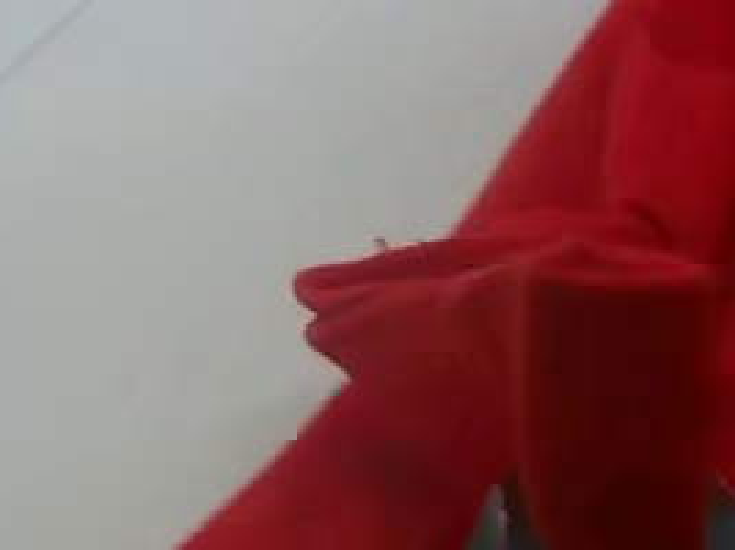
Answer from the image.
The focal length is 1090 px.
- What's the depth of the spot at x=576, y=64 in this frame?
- 245 millimeters
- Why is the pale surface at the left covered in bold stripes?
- It isn't, it's mostly plain.
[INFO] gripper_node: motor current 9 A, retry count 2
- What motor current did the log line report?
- 9 A
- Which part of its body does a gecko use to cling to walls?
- A gecko clings to walls with its toe pads, which are covered in tiny hairs.
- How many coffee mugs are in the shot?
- There are no coffee mugs in view.
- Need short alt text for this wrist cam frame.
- Folded red cloth on a pale surface
